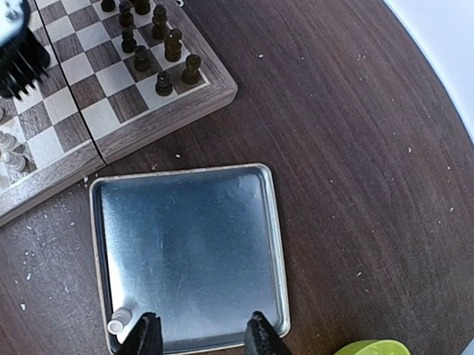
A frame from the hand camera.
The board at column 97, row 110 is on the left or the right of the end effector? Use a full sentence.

The lateral correction needed for the board at column 97, row 110 is to the left.

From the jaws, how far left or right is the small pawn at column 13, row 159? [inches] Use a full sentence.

The arm's lateral step to align the jaws with the small pawn at column 13, row 159 is 6.4 inches to the left.

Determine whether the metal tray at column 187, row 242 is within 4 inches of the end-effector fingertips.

no

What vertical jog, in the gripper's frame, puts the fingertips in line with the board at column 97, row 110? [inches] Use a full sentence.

The up/down offset of the board at column 97, row 110 from the tool axis, in gripper coordinates, is 1.2 inches up.

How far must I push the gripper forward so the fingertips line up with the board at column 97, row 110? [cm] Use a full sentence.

Along the gripper's pointing direction, the board at column 97, row 110 lies ahead of the fingertips by 19.4 centimetres.

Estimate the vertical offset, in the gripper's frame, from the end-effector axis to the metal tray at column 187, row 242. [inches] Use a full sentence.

The gripper's vertical error to the metal tray at column 187, row 242, expressed in its own frame, is 3.2 inches down.

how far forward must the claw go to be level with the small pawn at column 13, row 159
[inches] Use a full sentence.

The gripper's remaining advance to be level with the small pawn at column 13, row 159 is 5.7 inches.

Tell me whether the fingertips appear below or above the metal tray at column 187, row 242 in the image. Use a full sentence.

In the image, the fingertips are below the metal tray at column 187, row 242.

